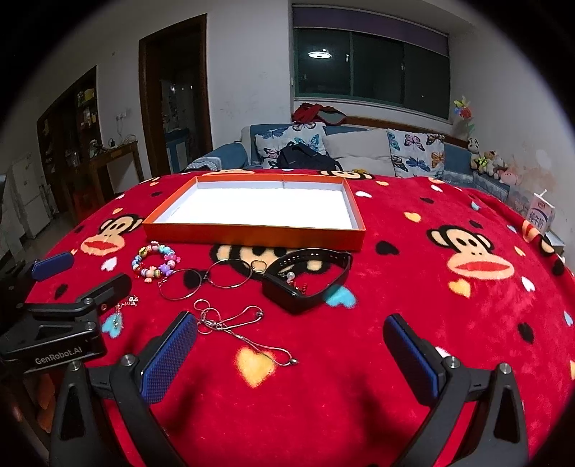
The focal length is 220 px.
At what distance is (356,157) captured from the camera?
1.614 m

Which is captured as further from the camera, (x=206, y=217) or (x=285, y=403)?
(x=206, y=217)

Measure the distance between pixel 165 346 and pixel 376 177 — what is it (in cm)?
54.6

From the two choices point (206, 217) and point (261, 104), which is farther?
point (261, 104)

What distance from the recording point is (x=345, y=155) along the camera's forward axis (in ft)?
5.347

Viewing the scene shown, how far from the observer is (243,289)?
207 millimetres

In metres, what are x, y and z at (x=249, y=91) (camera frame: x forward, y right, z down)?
(1.624, -0.353, -1.432)

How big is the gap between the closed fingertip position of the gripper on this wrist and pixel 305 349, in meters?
0.048

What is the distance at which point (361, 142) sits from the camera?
62.19 inches

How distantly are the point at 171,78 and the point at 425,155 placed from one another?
13.352ft

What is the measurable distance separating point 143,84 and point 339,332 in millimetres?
2776

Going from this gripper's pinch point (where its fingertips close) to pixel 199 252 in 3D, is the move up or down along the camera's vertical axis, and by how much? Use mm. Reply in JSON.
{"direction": "up", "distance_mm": 32}

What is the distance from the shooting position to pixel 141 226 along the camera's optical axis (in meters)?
0.317

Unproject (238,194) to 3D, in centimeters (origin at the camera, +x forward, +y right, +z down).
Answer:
(39.0, -9.3, -9.9)

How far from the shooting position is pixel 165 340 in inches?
2.91

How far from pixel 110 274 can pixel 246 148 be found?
6.044 ft

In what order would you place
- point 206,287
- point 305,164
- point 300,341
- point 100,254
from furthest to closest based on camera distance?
point 305,164 > point 100,254 > point 206,287 > point 300,341

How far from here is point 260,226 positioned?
0.246 metres

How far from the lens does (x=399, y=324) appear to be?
0.293 ft

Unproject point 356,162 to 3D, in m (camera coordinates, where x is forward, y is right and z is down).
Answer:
(1.578, 0.531, -0.670)

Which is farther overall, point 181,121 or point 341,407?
point 181,121

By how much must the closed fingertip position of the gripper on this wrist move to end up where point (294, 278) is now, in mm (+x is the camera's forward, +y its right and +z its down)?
(92, 4, -6)

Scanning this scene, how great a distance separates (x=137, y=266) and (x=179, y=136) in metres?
3.425

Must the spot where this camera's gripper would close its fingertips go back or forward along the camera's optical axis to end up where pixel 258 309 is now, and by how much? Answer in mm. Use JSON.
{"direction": "forward", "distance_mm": 58}

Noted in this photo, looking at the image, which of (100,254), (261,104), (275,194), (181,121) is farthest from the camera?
(181,121)

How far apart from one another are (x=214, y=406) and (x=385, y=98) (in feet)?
9.798

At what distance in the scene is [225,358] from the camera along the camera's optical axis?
0.477ft
